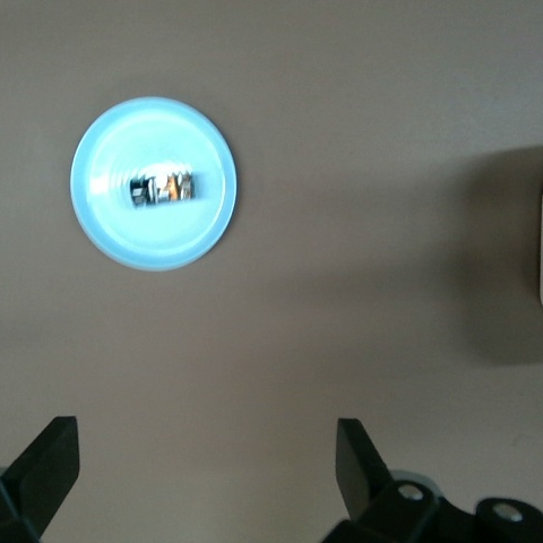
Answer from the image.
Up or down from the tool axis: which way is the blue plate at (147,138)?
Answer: Shift up.
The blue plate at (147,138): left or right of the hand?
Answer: Left, that's it.
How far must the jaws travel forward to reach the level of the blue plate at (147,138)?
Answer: 34 cm along the approach axis.
